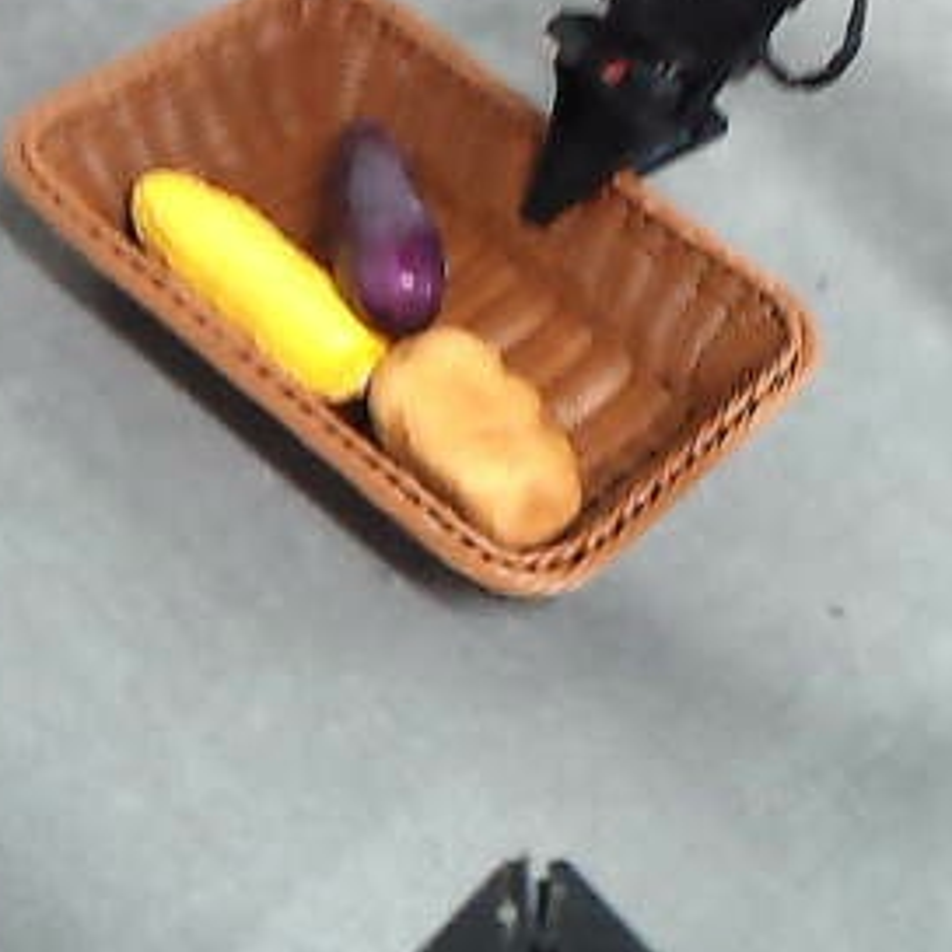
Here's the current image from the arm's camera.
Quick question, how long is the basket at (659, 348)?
0.283 m
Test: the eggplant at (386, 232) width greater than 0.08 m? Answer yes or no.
no
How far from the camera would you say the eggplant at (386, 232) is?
0.606 m
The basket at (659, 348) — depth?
0.668 m
